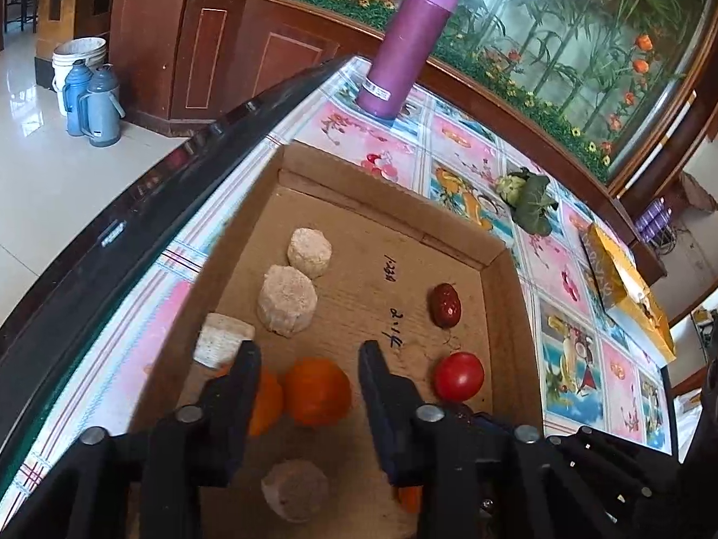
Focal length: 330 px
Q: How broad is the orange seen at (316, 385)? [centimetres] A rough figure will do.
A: It's about 3 cm across.
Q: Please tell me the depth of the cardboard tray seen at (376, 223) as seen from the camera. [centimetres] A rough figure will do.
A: Roughly 26 cm from the viewpoint.
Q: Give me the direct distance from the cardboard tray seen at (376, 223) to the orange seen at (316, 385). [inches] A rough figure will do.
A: Around 6 in.
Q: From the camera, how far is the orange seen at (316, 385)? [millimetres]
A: 134 mm or so.
